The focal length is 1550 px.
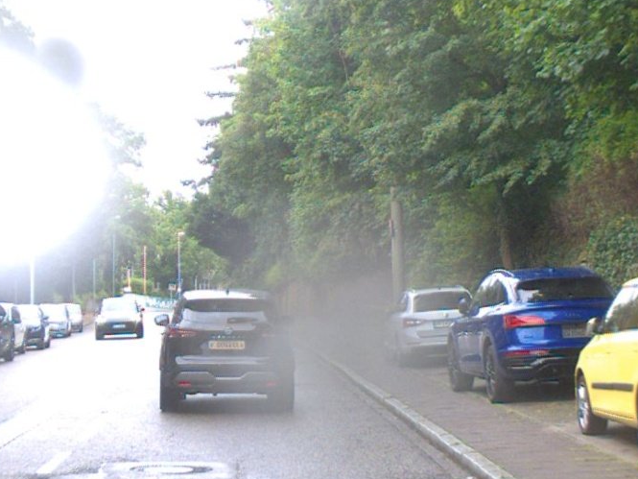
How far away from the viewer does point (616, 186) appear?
26.1 meters

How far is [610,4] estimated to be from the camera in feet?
59.7

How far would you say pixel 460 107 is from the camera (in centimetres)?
3142

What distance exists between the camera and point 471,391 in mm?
22677

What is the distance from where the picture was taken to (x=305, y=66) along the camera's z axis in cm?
5951

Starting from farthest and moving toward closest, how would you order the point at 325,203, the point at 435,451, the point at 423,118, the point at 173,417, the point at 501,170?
the point at 325,203
the point at 423,118
the point at 501,170
the point at 173,417
the point at 435,451

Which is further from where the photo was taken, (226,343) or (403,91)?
(403,91)

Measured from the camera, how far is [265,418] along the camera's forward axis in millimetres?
19911

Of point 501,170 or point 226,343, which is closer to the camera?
point 226,343

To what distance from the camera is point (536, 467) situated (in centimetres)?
1291

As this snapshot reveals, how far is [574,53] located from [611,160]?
18.9 feet

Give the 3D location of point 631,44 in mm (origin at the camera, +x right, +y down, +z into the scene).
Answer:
(3819, -2270, 19125)

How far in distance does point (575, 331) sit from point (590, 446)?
5262 millimetres

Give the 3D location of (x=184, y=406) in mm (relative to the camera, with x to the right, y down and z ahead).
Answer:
(-1719, 2031, 19734)

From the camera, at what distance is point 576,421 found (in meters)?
16.8

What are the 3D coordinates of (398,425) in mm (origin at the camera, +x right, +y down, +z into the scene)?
(978, 2177, 19016)

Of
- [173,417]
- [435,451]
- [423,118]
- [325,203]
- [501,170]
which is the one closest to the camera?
[435,451]

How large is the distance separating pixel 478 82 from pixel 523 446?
20327 mm

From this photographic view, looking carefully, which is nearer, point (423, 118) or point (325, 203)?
point (423, 118)

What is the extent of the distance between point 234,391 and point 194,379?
54 centimetres

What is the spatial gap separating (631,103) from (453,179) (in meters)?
9.23

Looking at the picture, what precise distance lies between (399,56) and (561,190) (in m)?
4.26

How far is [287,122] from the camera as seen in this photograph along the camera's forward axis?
59961 mm
